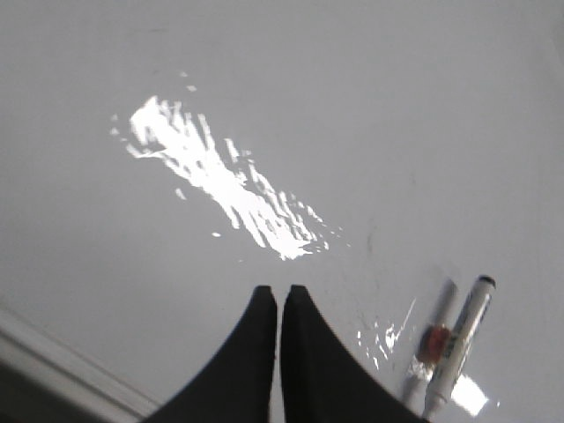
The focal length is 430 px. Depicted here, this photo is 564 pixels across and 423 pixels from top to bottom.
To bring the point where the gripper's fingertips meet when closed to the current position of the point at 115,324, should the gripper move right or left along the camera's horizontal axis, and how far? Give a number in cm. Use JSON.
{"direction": "left", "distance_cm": 7.1}

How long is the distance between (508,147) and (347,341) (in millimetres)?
262

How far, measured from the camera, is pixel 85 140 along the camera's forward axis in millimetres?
187

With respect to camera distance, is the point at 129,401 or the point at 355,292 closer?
the point at 129,401

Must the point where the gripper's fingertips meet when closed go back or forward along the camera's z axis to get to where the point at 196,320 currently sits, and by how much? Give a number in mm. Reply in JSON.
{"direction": "forward", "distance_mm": 93}

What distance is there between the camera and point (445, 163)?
350 millimetres

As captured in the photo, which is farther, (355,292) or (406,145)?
(406,145)

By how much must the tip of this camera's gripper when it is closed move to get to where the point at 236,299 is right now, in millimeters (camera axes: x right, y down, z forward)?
(-23, 21, 108)

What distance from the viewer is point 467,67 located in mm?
379

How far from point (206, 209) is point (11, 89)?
0.096 meters

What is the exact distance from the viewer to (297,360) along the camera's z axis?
8.3 cm

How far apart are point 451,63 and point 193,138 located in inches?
9.86

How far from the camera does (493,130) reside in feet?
1.310

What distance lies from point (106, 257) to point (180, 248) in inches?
1.33

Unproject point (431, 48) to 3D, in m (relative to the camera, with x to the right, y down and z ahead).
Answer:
(0.119, -0.116, 0.350)

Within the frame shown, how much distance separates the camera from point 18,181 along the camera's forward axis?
17.1cm

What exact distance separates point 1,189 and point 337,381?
0.505ft

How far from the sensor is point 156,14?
212 mm

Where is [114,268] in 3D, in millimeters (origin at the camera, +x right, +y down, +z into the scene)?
(-73, 32, 189)

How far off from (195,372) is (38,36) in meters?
0.162

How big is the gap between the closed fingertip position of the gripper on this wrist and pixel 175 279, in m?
0.102

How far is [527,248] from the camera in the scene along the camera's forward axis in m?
0.422

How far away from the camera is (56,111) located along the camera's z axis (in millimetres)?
182

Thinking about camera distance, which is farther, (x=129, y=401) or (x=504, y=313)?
(x=504, y=313)

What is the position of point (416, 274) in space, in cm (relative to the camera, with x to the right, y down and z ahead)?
(9.7, 5.8, 31.5)

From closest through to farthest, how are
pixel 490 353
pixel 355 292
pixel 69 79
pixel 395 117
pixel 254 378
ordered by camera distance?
pixel 254 378 → pixel 69 79 → pixel 355 292 → pixel 395 117 → pixel 490 353

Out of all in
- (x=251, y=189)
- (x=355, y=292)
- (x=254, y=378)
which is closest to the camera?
(x=254, y=378)
